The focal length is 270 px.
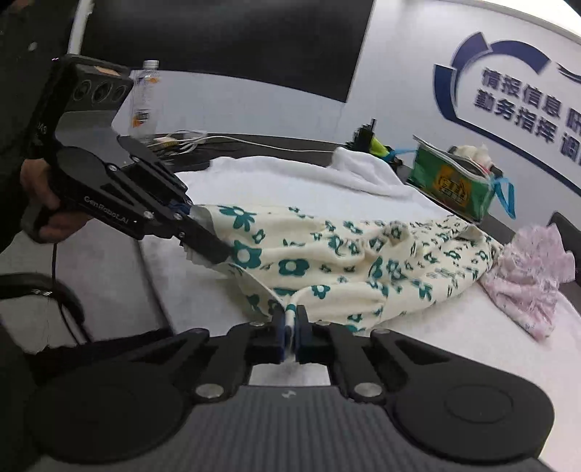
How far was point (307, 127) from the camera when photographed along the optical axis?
2440mm

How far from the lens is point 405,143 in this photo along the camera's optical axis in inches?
103.83

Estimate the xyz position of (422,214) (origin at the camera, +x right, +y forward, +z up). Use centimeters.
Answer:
(29.6, 56.1, 7.4)

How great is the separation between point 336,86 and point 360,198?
2.363m

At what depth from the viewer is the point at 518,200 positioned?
1823mm

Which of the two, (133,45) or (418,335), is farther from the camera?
(133,45)

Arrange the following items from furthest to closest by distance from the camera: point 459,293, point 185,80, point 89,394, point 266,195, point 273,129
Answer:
point 273,129
point 185,80
point 266,195
point 459,293
point 89,394

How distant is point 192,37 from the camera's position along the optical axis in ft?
4.605

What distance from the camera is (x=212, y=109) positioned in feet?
6.025

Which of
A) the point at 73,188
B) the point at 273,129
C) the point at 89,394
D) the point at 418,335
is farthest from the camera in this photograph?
the point at 273,129

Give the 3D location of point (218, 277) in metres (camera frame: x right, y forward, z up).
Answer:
(-0.068, 0.247, -0.028)

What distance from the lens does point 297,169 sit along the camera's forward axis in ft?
1.777

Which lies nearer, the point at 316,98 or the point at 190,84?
the point at 190,84

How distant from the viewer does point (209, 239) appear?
0.598 feet

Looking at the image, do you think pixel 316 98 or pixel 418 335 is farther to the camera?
pixel 316 98

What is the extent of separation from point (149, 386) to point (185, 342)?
0.093 ft

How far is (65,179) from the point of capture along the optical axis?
0.114 m

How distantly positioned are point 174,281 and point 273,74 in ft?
7.394

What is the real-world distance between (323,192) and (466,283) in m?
0.303

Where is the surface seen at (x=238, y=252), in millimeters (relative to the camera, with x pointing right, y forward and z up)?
(-38, 193, -3)

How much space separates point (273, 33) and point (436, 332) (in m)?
2.343

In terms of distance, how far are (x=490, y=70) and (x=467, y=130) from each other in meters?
0.738

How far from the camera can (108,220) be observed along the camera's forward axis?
13.5 centimetres
